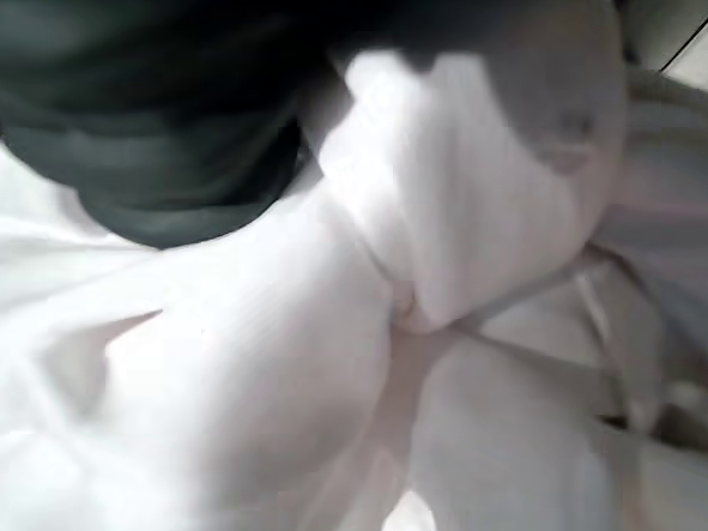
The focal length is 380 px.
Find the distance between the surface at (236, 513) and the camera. 6.9 centimeters.
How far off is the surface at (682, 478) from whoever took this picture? 8.0 centimeters.
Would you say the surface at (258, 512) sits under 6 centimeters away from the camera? No.
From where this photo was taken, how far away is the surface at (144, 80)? 7.3 centimeters.
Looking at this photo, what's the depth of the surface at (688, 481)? 8.0 centimeters.
